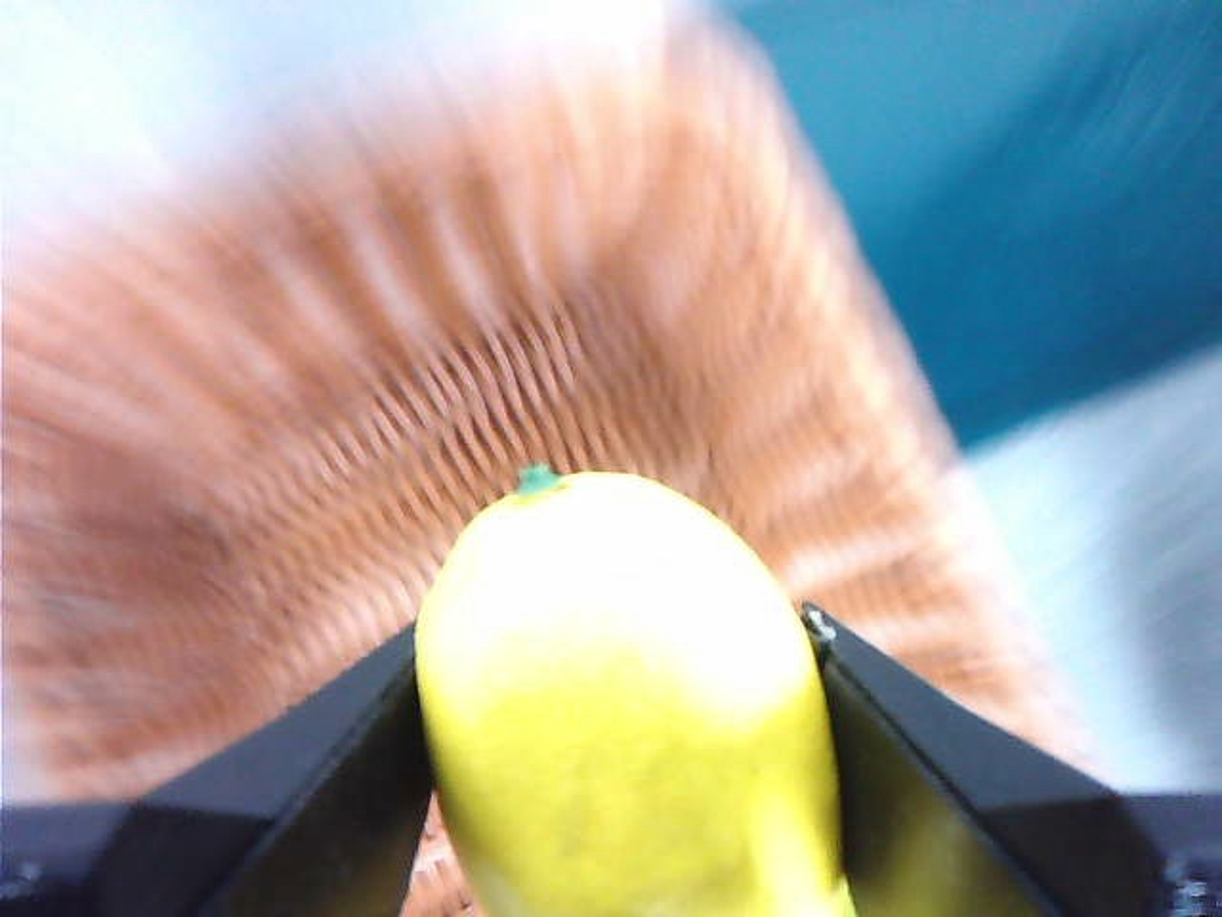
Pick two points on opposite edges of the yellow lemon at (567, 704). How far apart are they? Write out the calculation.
Real size ≈ 4.7 cm
Endpoints: (427, 720), (818, 676)
Size in pixels = √((818 - 427)² + (720 - 676)²) = 393 px
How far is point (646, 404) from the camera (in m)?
0.24
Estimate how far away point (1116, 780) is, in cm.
25.3
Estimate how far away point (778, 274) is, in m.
0.20
